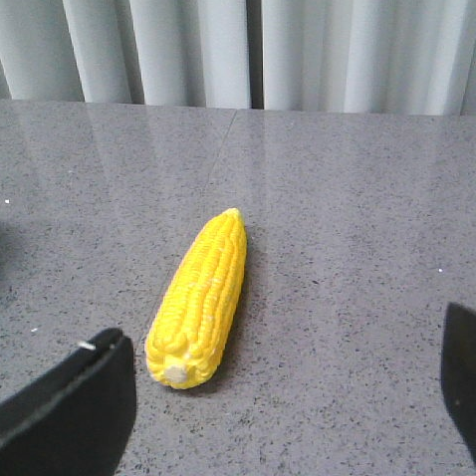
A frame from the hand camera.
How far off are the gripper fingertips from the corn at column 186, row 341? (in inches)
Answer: approximately 7.4 inches
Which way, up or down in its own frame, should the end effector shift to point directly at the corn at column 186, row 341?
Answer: down
